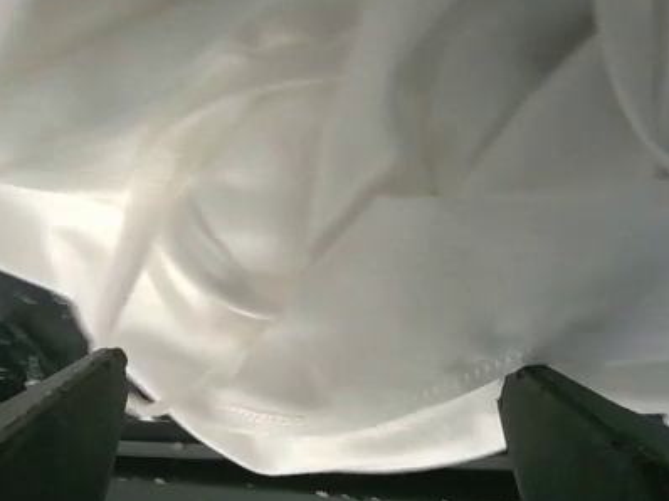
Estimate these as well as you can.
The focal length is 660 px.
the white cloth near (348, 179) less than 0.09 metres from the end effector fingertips Yes.
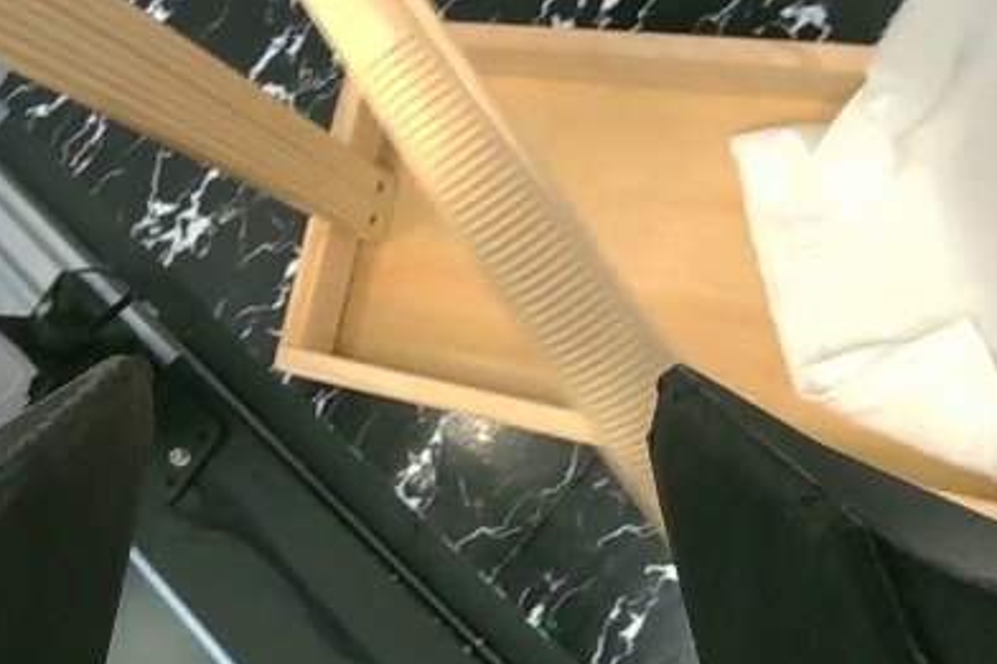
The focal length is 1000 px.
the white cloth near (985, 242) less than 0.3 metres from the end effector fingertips No.
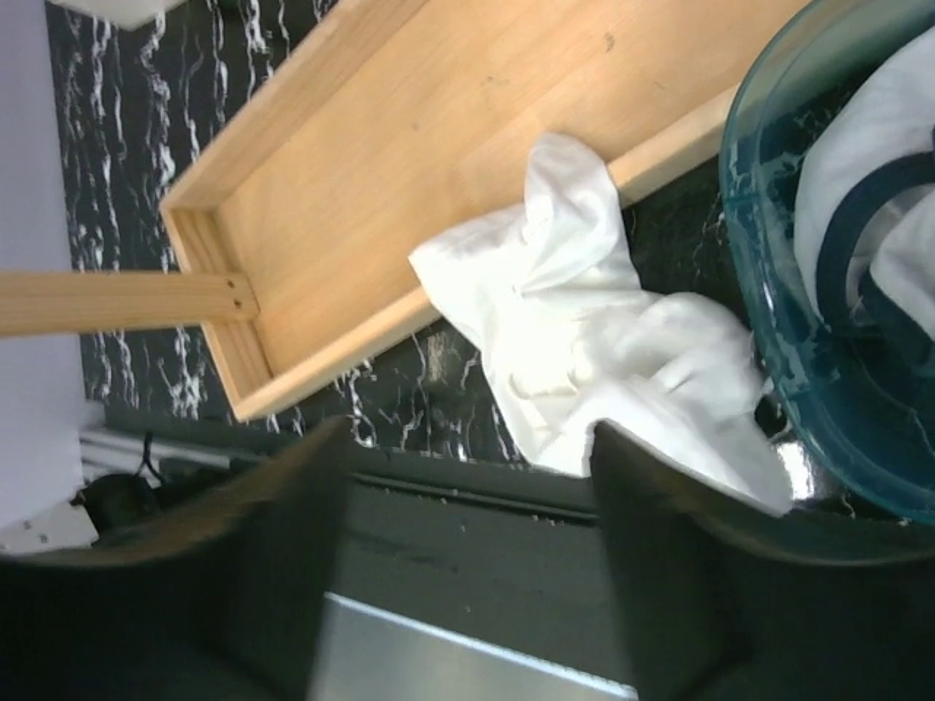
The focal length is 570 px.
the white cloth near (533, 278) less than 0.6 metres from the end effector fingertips Yes.
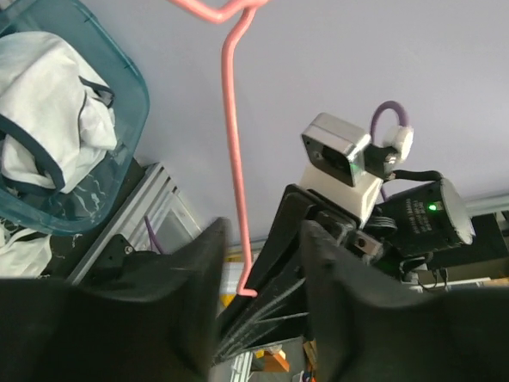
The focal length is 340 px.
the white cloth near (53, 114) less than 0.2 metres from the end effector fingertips No.
